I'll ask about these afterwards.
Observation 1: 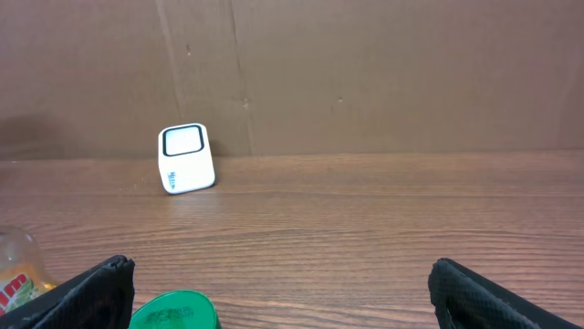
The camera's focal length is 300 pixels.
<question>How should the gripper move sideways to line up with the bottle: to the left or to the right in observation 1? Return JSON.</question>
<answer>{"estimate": "left"}</answer>
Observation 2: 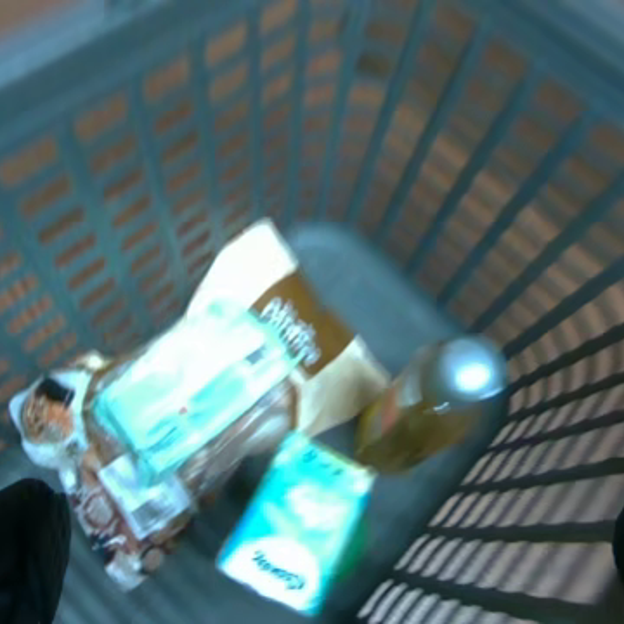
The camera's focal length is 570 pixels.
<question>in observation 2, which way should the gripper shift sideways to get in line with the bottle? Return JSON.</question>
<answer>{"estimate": "right"}</answer>
